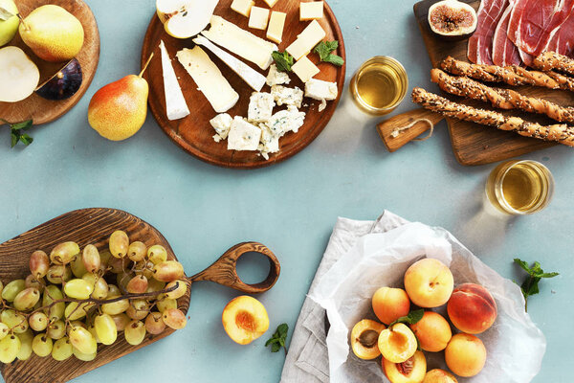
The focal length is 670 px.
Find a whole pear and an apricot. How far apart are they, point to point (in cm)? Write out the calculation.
Whole pear: pixel (120, 107), depth ≈ 73.9 cm
Apricot: pixel (429, 282), depth ≈ 72.6 cm
Difference in the image plane ≈ 39.0 cm
Depth difference = 73.9 - 72.6 = 1.3 cm
Total distance = sqrt(difference in the image plane^2 + depth difference^2) = sqrt(39.0^2 + 1.3^2) = 39.0 cm
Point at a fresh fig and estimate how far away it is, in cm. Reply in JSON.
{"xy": [62, 82], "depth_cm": 76.3}
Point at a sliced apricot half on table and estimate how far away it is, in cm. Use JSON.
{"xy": [245, 319], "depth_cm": 77.8}
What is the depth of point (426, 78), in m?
0.81
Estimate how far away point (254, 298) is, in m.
0.80
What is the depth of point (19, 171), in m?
0.80
